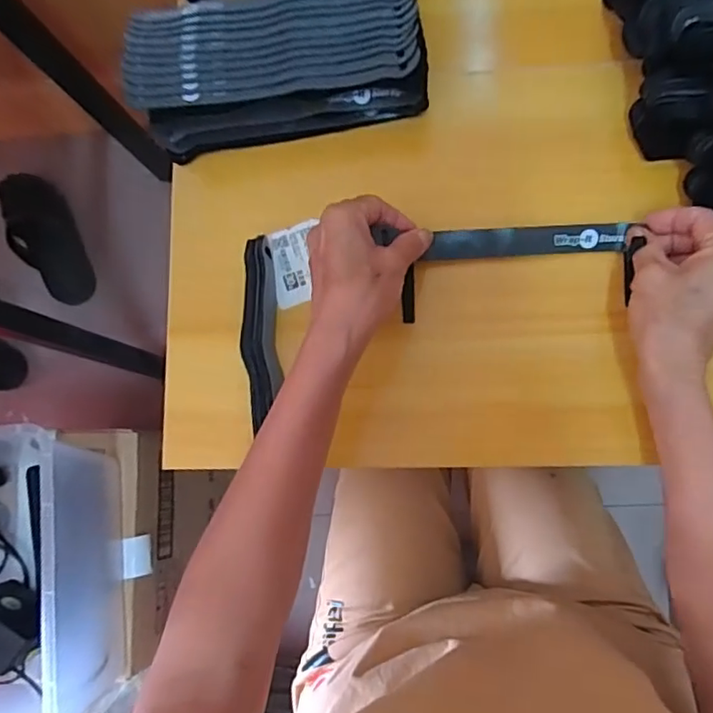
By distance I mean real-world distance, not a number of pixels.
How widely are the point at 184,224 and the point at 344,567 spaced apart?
0.32 m

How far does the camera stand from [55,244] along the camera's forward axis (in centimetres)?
108.3

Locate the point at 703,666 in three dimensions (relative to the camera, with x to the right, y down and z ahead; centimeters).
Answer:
(20.2, 18.1, 28.6)

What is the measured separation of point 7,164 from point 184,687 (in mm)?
1133

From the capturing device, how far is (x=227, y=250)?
1.545 feet

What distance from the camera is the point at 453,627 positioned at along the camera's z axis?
1.251ft

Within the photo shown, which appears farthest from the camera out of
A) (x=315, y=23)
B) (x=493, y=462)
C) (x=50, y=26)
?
(x=50, y=26)

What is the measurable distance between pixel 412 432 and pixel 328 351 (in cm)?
20.0

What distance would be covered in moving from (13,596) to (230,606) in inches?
18.46

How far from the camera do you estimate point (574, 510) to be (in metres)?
0.44

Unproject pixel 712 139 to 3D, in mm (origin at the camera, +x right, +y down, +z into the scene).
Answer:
(236, -142, 357)

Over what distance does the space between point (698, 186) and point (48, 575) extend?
603 mm

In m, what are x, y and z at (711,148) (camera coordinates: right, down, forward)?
(0.237, -0.137, 0.358)

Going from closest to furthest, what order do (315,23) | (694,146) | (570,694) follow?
(570,694) < (694,146) < (315,23)

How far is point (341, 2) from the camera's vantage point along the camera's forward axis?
0.41 m

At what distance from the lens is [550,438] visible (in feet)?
1.46

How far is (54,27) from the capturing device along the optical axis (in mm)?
757

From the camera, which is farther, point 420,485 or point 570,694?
point 420,485

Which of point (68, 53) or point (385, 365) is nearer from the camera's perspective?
point (385, 365)

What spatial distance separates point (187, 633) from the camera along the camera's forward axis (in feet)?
0.94

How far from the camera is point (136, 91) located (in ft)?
1.37

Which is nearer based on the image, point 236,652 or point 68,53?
point 236,652

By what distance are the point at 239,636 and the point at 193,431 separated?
0.19 m
